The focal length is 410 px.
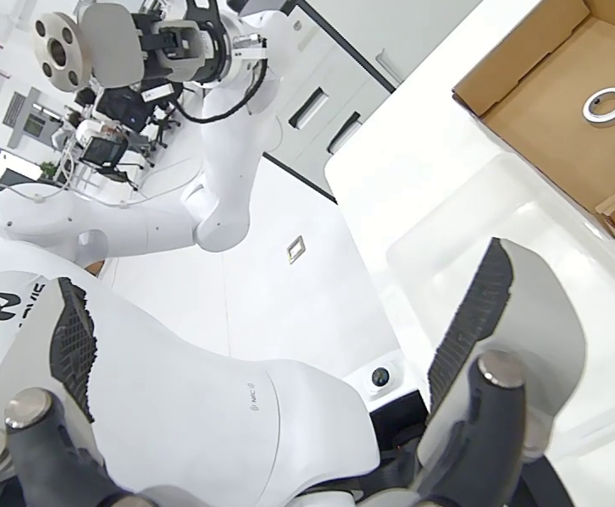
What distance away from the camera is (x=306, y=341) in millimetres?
1896

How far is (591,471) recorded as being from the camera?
38.5 centimetres

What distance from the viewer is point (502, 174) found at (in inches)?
21.01

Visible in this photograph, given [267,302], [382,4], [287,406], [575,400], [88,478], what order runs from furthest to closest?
[267,302], [382,4], [287,406], [575,400], [88,478]

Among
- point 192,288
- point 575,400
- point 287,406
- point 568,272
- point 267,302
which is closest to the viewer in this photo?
point 575,400

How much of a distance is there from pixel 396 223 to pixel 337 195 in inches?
8.43

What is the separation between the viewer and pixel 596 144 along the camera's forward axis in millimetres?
502

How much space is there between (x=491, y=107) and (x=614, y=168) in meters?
0.227

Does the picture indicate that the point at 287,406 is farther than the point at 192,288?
No

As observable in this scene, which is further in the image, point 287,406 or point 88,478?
point 287,406

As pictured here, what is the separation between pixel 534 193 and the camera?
535mm

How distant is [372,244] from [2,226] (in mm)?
565

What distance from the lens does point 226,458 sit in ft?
1.491

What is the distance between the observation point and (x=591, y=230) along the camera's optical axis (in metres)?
0.461

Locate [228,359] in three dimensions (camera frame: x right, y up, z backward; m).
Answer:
(-0.119, -0.149, -0.568)

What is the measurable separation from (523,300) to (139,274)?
4.207m

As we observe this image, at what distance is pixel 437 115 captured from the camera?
741mm

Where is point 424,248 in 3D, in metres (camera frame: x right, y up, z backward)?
(0.163, 0.008, -0.598)

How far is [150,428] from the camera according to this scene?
404 millimetres

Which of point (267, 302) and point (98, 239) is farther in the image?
point (267, 302)

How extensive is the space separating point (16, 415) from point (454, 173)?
67.3cm

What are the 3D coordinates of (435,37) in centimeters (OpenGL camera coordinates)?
(31.0, 53.9, -100.6)

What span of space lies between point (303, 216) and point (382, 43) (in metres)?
1.406
